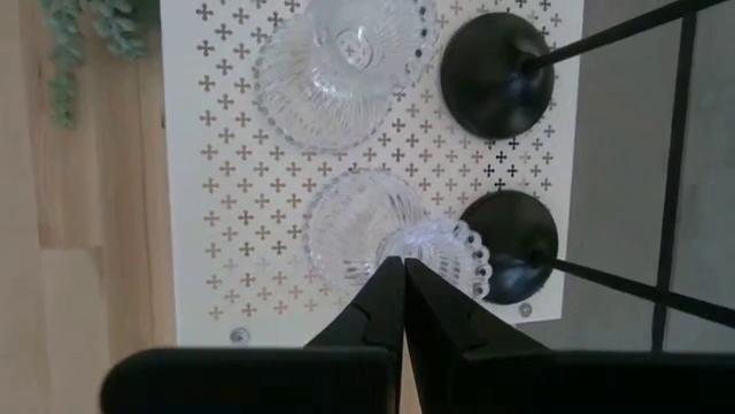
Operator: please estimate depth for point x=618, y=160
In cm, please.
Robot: 142.7 centimetres
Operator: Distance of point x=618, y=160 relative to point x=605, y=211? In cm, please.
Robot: 19.8 centimetres
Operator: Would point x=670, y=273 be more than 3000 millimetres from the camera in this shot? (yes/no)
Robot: no
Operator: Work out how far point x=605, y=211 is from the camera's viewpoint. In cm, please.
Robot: 144.8 centimetres
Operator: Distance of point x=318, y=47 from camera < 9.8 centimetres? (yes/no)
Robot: no
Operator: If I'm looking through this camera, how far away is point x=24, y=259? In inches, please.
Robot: 11.7 inches
